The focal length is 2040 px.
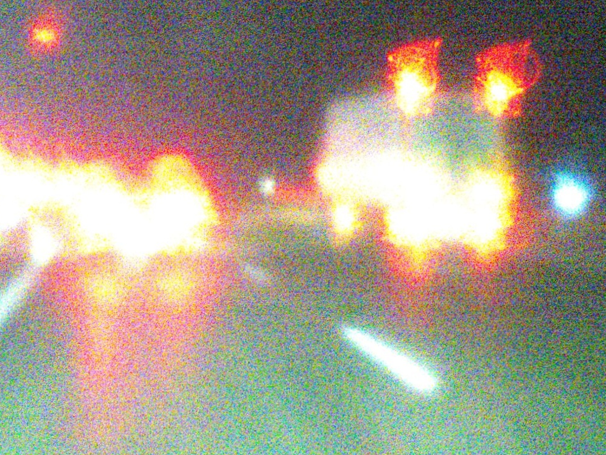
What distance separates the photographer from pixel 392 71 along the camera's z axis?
50.0 metres

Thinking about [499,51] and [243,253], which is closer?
[243,253]

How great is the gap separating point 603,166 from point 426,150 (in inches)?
529

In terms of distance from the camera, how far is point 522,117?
50.2 m

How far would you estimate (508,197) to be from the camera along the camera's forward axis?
50.3 m

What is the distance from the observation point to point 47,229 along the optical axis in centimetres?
3415

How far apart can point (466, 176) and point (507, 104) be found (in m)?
2.04

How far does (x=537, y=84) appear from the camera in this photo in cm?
5019

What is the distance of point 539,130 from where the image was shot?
165 feet

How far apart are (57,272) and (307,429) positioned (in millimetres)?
22107

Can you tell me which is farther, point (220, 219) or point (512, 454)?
point (220, 219)

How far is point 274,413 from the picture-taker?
13.5m

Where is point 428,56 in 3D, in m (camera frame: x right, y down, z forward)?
(3.06, -4.13, 49.95)

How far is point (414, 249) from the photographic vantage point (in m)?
50.1

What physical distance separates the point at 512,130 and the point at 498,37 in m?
2.29

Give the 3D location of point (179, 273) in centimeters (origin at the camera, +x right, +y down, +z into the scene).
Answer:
(-210, 77, 3452)

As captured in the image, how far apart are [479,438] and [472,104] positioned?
38.2 meters

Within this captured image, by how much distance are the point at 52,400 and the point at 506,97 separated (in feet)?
122

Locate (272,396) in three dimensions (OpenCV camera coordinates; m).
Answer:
(-0.22, 1.20, 14.64)

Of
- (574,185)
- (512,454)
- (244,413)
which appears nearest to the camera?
(512,454)

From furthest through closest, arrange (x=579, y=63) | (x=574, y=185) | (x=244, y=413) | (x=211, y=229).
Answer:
(x=574, y=185)
(x=579, y=63)
(x=211, y=229)
(x=244, y=413)

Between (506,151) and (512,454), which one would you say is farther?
(506,151)

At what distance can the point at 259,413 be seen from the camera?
44.3 feet
